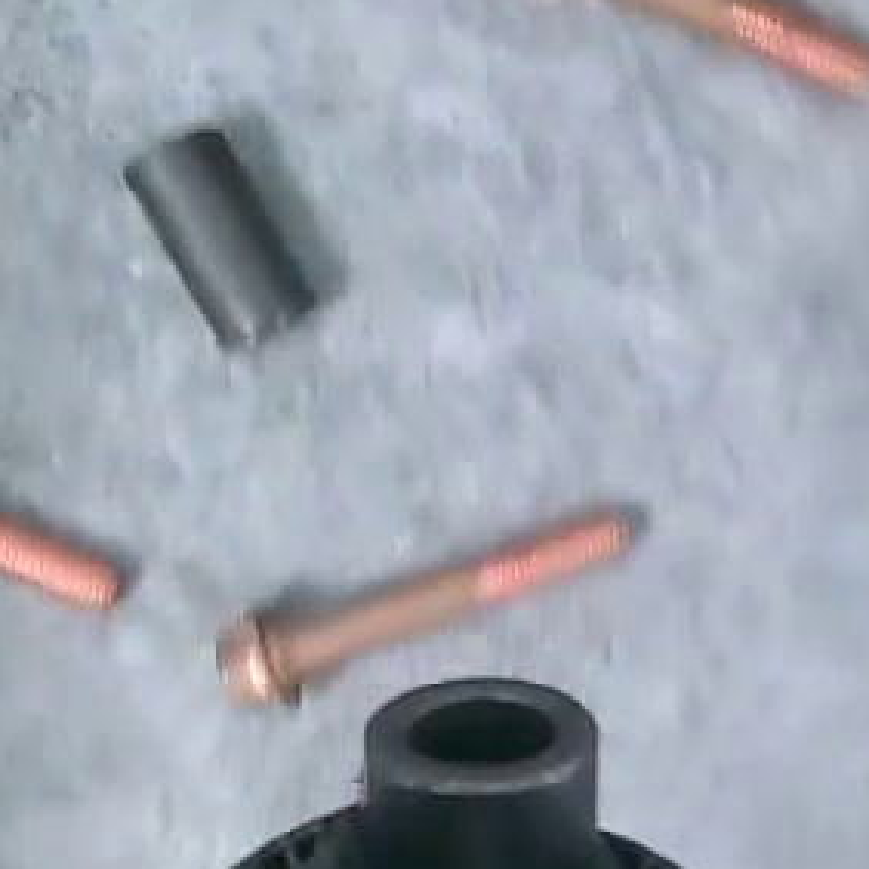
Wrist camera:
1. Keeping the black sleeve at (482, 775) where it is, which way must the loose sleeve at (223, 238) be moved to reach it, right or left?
Right
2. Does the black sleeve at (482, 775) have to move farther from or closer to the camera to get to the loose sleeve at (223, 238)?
Farther
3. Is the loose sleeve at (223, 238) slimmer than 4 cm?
Yep
